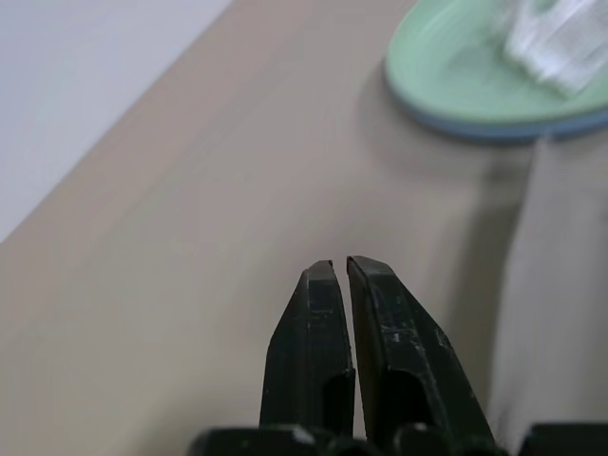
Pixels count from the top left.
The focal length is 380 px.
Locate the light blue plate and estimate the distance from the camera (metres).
<493, 131>, 0.204 m
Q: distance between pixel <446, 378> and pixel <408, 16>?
0.290 m
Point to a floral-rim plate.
I'd need a view that shows the floral-rim plate, and this one doesn't.
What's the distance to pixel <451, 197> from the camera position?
0.205 m
